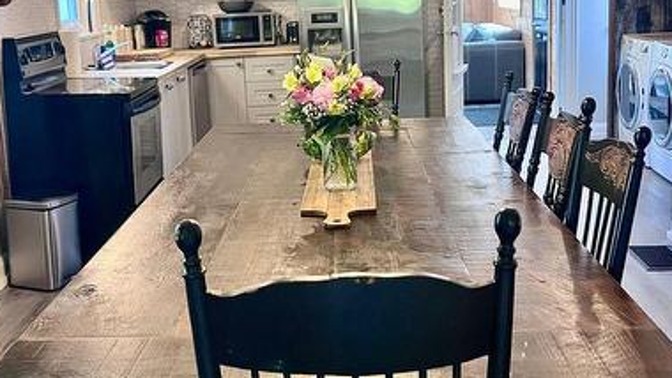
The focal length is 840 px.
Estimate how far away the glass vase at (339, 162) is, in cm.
242.6
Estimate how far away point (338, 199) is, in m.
2.338
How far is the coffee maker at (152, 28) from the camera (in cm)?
684.4
